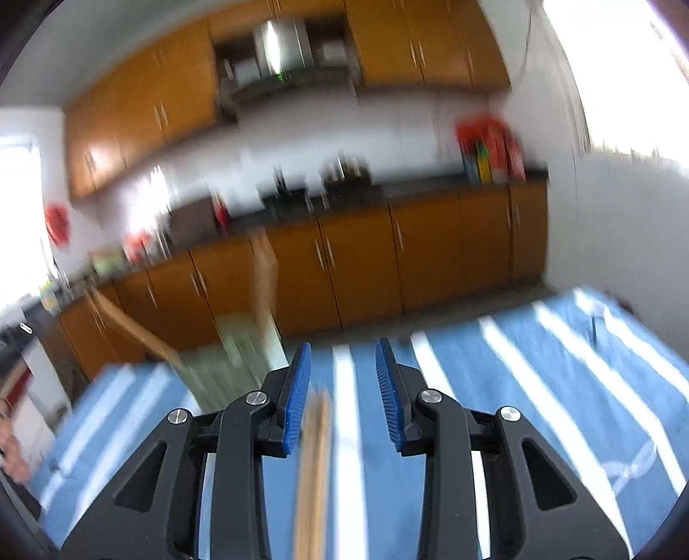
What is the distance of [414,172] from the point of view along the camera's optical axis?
185.7 centimetres

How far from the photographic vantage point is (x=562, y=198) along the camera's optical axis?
1.254 m

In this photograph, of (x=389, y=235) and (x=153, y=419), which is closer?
(x=153, y=419)

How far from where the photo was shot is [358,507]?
0.199 meters

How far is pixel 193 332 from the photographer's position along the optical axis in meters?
1.538

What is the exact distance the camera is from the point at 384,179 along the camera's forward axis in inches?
73.37

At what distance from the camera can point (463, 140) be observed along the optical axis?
167.4 cm

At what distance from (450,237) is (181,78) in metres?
2.043

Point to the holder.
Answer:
(241, 349)

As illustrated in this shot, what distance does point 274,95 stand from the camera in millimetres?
1443

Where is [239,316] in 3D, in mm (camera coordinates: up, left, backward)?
(-225, 637, -1522)

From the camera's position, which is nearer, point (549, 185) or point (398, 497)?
point (398, 497)

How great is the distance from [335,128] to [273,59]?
69.9 centimetres

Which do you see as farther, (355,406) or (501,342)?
(501,342)

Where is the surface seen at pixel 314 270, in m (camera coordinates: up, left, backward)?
(0.050, 0.166, -1.462)

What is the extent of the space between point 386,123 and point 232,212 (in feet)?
4.406

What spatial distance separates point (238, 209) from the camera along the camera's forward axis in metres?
1.847

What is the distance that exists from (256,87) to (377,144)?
3.140ft
